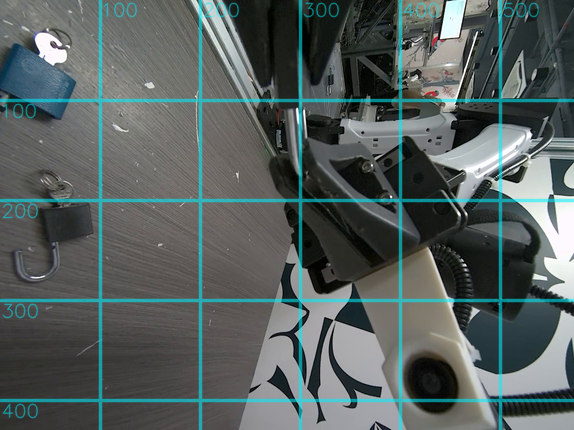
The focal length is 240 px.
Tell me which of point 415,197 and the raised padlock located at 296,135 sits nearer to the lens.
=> the raised padlock located at 296,135
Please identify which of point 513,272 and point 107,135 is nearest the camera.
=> point 513,272
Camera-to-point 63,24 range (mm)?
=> 203 millimeters
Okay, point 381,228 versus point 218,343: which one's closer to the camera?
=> point 381,228
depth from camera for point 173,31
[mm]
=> 291 millimeters
